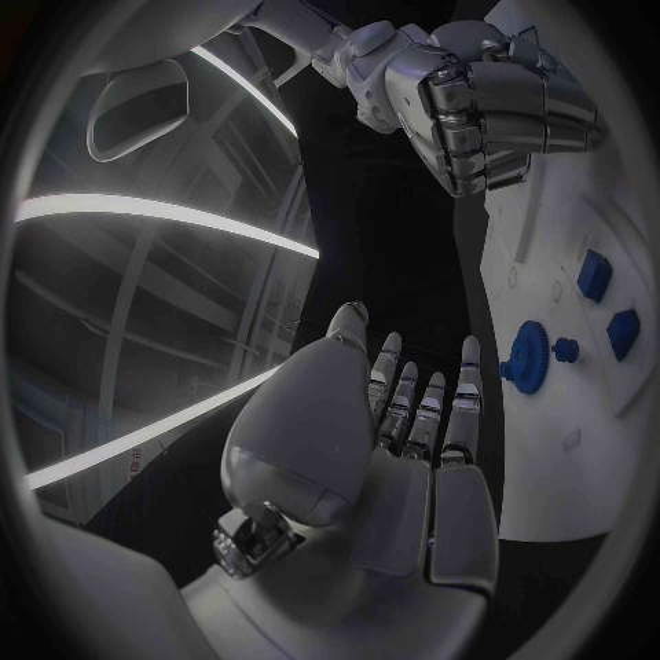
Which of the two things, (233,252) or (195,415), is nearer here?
(195,415)

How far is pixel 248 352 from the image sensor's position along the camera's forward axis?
84.44 inches

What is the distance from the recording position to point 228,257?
6.479ft

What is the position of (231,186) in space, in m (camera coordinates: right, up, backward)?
(-1.331, 1.523, -1.957)

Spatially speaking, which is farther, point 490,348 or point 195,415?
point 195,415

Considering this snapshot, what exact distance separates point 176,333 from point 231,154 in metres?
1.913

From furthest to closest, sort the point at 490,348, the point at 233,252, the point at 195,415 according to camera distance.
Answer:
the point at 233,252
the point at 195,415
the point at 490,348

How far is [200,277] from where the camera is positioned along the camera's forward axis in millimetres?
1726

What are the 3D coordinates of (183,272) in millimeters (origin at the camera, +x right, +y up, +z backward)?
(-1589, 488, -1565)

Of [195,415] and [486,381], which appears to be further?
[195,415]

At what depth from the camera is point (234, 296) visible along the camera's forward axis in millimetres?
2112

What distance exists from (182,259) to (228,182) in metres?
1.043

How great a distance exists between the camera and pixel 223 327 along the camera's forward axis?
2043 millimetres

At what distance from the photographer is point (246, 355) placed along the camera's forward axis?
214.6 centimetres

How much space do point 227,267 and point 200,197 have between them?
77.9cm

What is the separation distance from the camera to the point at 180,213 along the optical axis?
3.298 feet

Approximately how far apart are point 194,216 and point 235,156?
4.534 feet

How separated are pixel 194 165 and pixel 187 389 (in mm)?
2089

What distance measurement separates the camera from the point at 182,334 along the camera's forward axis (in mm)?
1655

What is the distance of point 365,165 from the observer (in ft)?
3.489

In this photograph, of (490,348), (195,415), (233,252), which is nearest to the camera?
(490,348)

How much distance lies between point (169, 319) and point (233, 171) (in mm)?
1690

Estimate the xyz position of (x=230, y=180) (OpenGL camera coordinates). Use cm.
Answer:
(-133.7, 156.6, -191.1)
